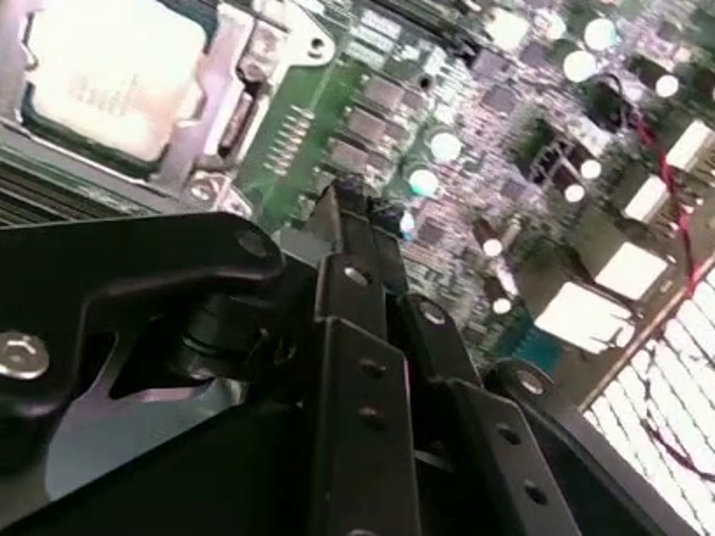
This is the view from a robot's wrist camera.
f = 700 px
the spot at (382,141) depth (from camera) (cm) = 21
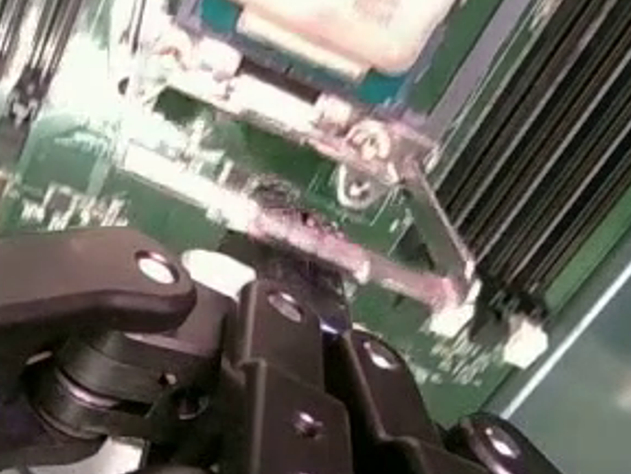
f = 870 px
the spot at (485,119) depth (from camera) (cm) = 20
